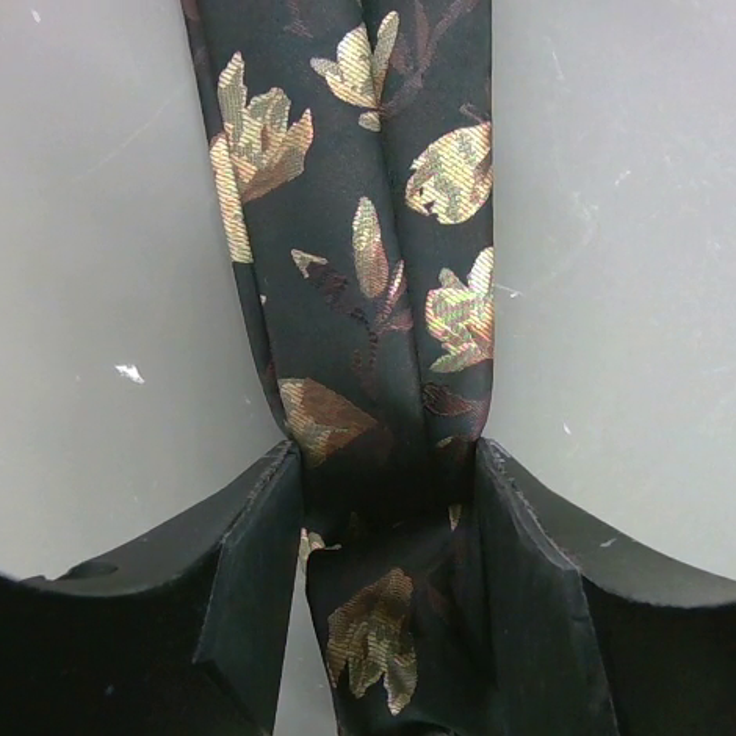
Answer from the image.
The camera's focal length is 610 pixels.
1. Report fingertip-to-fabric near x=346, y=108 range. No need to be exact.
approx. 0.08 meters
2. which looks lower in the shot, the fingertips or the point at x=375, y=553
the point at x=375, y=553
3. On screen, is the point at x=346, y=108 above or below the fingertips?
above
